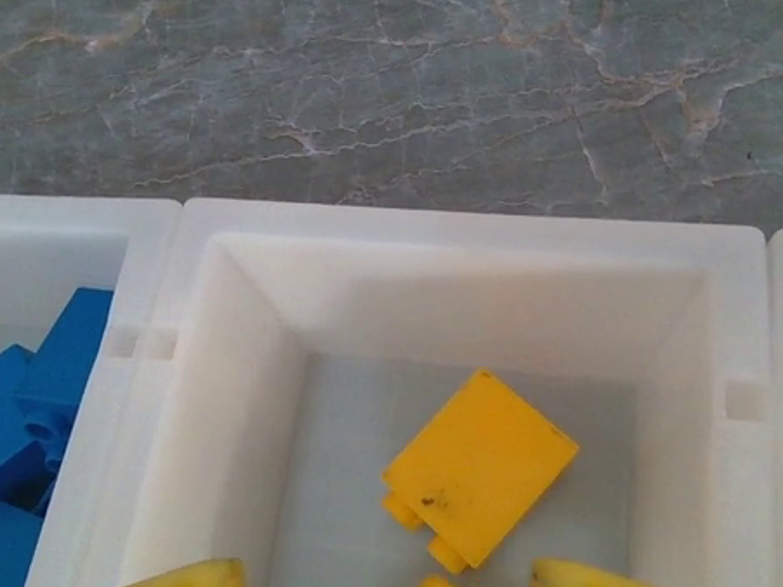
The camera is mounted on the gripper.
estimated width of the yellow brick @ (485, 459): 3.8 cm
camera depth of the yellow brick @ (485, 459): 16.5 cm
